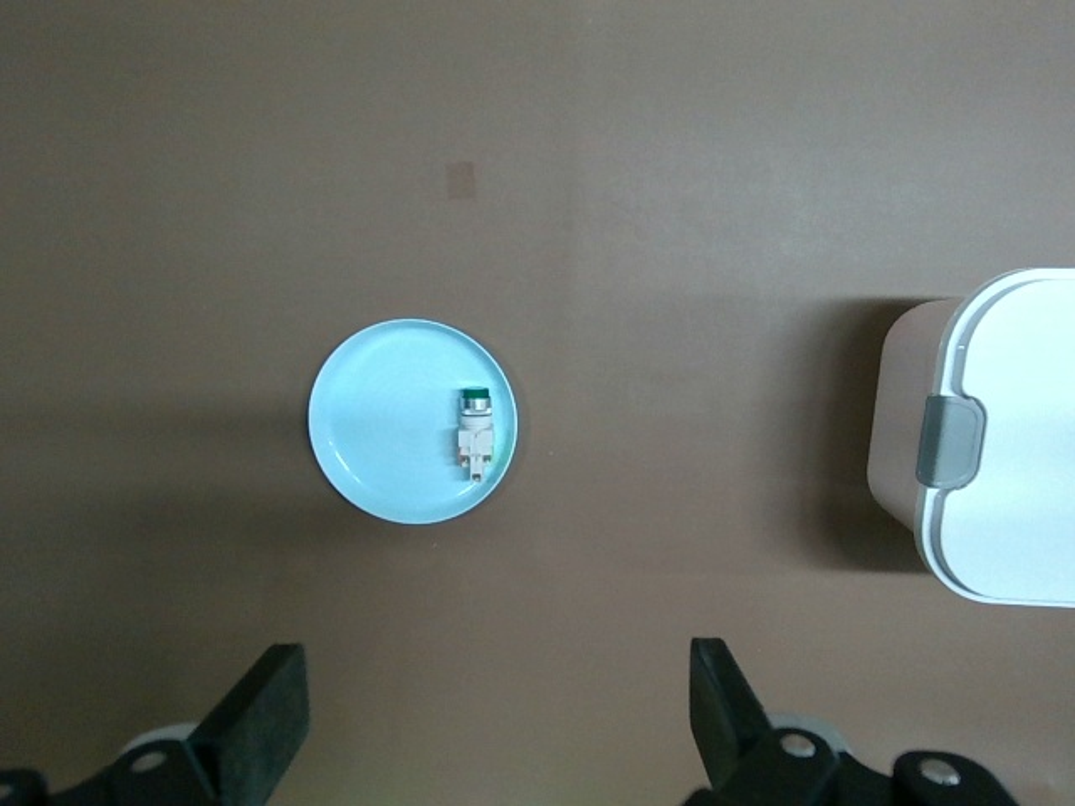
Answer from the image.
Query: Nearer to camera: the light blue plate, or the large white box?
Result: The large white box, by the look of it.
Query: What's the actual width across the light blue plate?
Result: About 18.8 centimetres, judging by the image.
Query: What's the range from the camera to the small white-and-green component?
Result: 56.0 centimetres or so.
